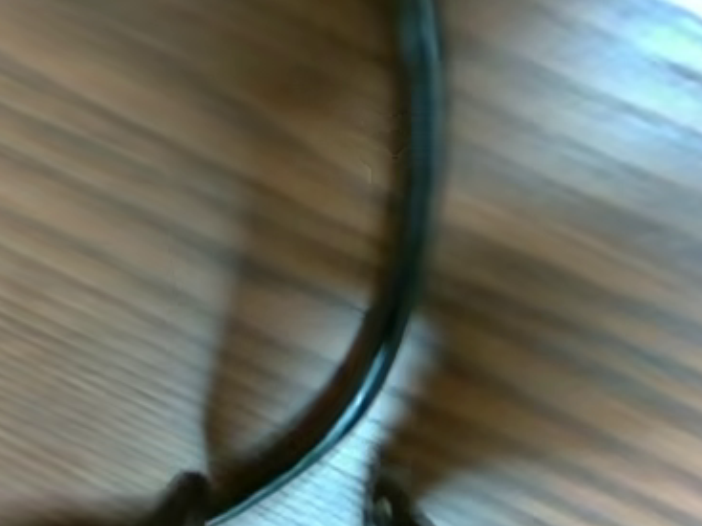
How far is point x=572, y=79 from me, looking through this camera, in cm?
6.5 centimeters.
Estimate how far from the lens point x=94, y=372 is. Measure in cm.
9.6 centimeters.
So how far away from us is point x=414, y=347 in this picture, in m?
0.083 meters.
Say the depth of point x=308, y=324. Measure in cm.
8.4 centimeters.
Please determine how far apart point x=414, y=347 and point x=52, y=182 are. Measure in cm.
5.3 centimeters.
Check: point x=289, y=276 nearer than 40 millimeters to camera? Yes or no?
No.
